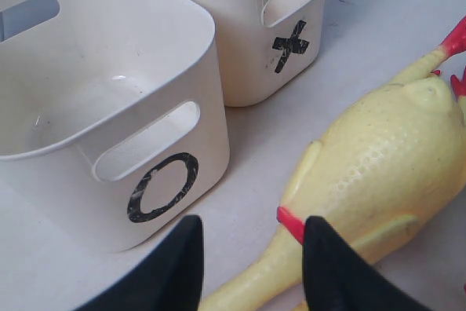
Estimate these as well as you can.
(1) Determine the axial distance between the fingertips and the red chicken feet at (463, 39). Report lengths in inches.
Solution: 8 in more.
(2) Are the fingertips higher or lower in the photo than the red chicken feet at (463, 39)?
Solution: In the photo, the fingertips appear lower than the red chicken feet at (463, 39).
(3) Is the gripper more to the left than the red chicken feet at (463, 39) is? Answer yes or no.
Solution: Yes.
